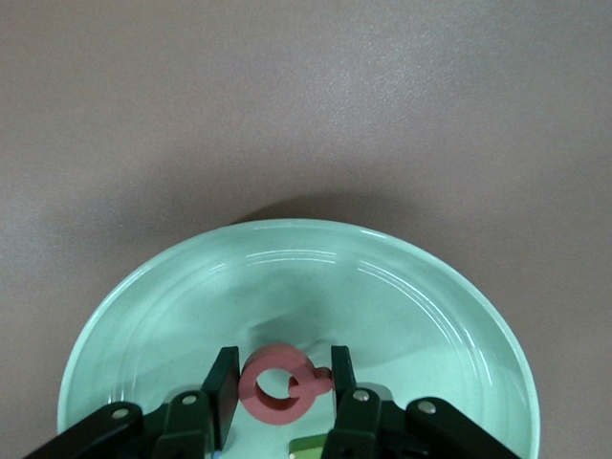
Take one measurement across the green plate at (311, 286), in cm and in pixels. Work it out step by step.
Real size: about 16.2 cm
Edge pixels: (90, 319), (519, 344)
Apparent size = sqrt((519 - 90)^2 + (344 - 319)^2) = 430 px
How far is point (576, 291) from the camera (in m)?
0.161
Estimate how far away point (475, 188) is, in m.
0.152
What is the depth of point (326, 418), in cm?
17.3
